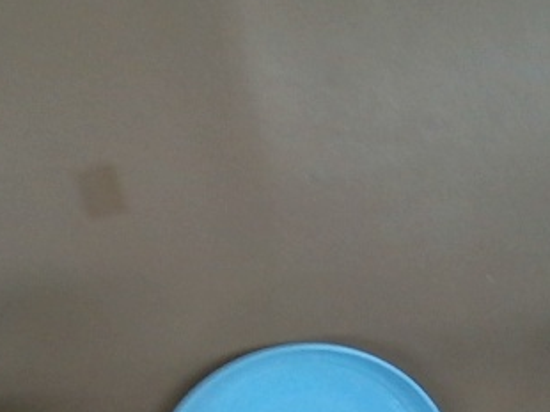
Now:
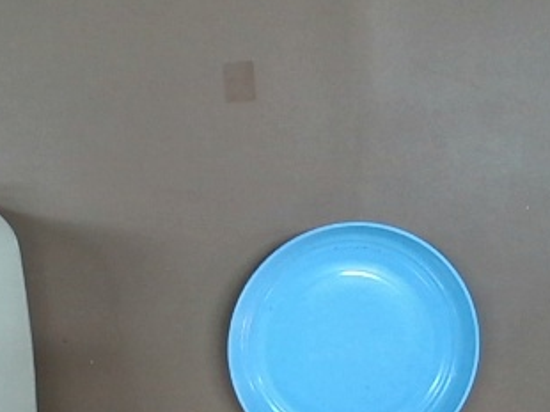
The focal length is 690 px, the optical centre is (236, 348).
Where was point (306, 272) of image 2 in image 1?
[229, 410]
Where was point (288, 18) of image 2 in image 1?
[146, 100]
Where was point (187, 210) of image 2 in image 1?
[68, 360]
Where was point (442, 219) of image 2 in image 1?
[388, 312]
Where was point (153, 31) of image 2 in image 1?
out of view
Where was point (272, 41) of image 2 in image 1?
[131, 133]
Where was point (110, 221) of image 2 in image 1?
out of view
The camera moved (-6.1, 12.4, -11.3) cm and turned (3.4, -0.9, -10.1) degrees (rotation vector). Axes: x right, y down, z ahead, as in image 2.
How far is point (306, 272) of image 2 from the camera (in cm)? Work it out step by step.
Same point in image 1: (229, 410)
Lens distortion: small
Without the rotation = (229, 410) rotated by (-3.4, 0.9, 10.1) degrees = (225, 450)
Disparity in y = 450 - 272 = 178 px
Pixels from centre = 450 - 348 = 102 px
Depth = (focal length · move down - pixels from centre · move ahead) / disparity = (690 · 12.4 - 102 · (-11.3)) / 178 = (8556 - (-1152.6)) / 178 = 9708.6 / 178 = 54.5 cm
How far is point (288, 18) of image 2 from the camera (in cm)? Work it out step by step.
Same point in image 1: (146, 100)
Lens distortion: small
Without the rotation = (146, 100) rotated by (-3.4, 0.9, 10.1) degrees = (199, 135)
Disparity in y = 135 - 18 = 117 px
Pixels from centre = 135 - 348 = -213 px
Depth = (focal length · move down - pixels from centre · move ahead) / disparity = (690 · 12.4 - (-213) · (-11.3)) / 117 = (8556 - 2406.9) / 117 = 6149.1 / 117 = 52.6 cm
